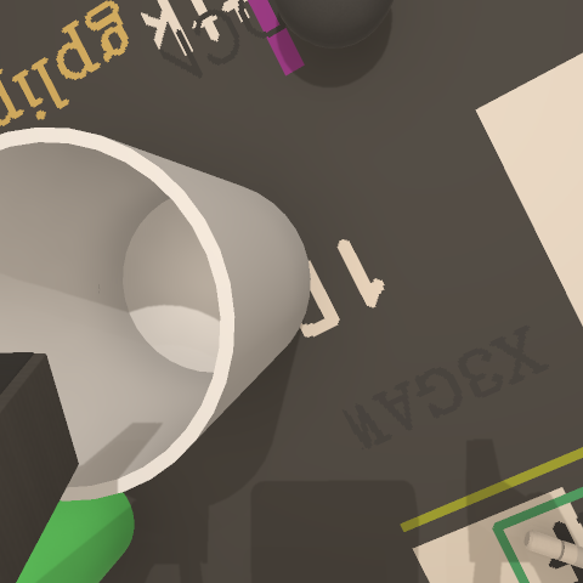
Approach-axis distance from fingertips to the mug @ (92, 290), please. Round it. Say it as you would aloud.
eleven centimetres
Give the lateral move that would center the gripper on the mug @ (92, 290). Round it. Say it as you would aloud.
left by nine centimetres
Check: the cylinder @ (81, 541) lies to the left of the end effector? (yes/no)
yes
